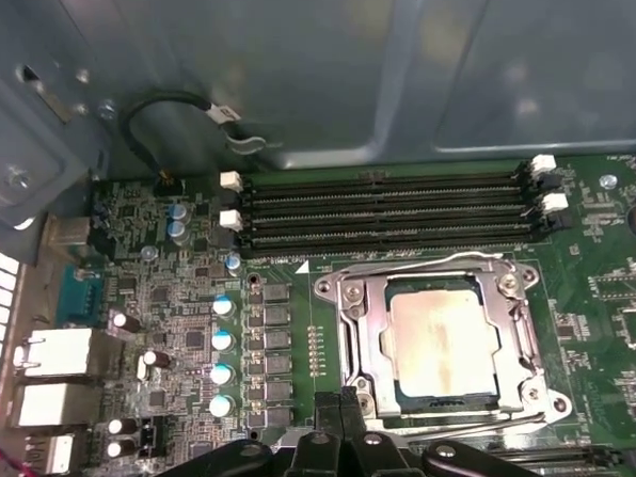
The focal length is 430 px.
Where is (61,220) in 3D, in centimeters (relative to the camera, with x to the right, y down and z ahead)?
(-10.9, -0.8, 17.8)

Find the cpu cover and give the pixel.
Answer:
[355, 324]

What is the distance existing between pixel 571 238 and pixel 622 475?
100 mm

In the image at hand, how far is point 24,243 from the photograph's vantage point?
0.16m

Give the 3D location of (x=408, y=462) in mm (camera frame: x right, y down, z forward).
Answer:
(23, 57, 106)

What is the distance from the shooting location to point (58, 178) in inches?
6.00

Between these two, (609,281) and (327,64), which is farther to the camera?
(609,281)

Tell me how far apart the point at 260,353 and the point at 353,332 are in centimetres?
4.1

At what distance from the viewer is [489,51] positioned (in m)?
0.15

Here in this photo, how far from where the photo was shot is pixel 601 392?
6.91 inches

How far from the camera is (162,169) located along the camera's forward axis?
0.647ft

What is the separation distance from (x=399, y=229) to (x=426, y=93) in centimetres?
6.2

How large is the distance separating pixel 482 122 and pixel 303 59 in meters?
0.09

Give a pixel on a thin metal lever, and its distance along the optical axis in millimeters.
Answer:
[454,255], 195 millimeters

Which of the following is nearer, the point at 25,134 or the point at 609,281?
the point at 25,134

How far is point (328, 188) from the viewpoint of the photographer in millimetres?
210

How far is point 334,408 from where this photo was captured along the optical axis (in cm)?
13.5

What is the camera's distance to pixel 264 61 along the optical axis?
0.15m

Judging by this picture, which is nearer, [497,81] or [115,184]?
[497,81]
